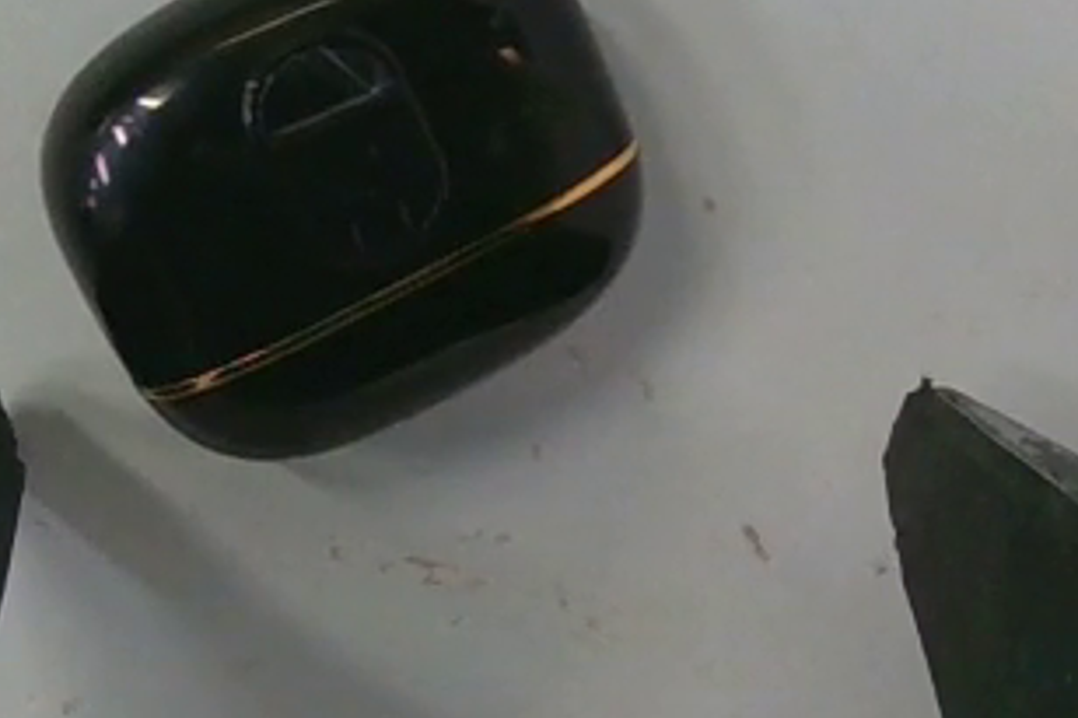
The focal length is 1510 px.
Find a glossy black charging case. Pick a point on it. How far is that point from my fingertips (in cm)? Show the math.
Where the fingertips would meet: at (448, 422), depth ≈ 14.9 cm
Glossy black charging case: at (344, 145), depth ≈ 13.1 cm
Ahead = object depth - fingertip depth = 13.1 - 14.9 = -1.8 cm
Right of the fingertips ≈ -0.9 cm
Down from the fingertips ≈ -2.6 cm
Straight-line distance = √(ahead² + right² + down²) = √((-1.8)² + (-0.9)² + (-2.6)²) = 3.3 cm
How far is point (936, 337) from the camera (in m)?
0.178
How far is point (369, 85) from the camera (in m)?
0.131
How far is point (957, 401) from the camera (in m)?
0.138
